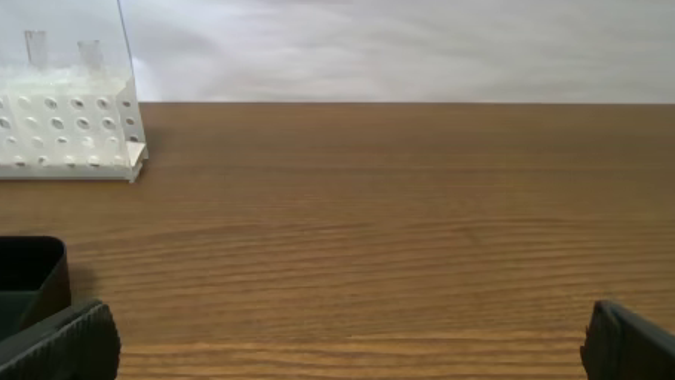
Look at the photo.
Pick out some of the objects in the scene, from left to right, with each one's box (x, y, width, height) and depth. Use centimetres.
clear test tube: [24, 31, 23, 40]; 55.5 cm
clear test tube: [77, 40, 28, 36]; 56.5 cm

